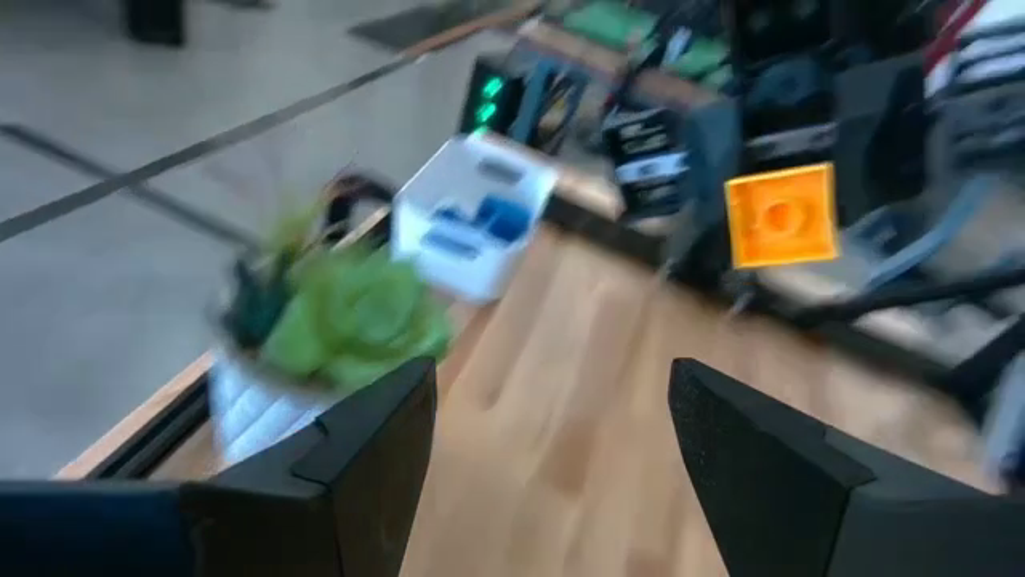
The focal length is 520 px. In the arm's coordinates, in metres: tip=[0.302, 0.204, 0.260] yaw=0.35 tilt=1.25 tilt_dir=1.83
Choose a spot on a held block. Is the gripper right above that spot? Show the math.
Held block: pixel (782, 215)
Spot straight below the gripper: below the image
Gap right in the image ~ 0.097 m
Gap up in the image ~ 0.104 m
Image right, in the arm's axes = (cos(yaw), sin(yaw)) = (cos(0.35), sin(0.35)) = (0.939, 0.343)
Image up, in the arm's axes = (-sin(yaw), cos(yaw)) = (-0.343, 0.939)
Move = gap right * image right + gap up * image up = 0.097 * (0.939, 0.343) + 0.104 * (-0.343, 0.939) = (0.055, 0.131) m
Goal = tip + move = (0.302, 0.204) + (0.055, 0.131) = (0.357, 0.335) m
Length of the move = sqrt(0.055**2 + 0.131**2) = 0.142 m
Lined up (within 0.02 m)? 0.142 >= 0.02, so no
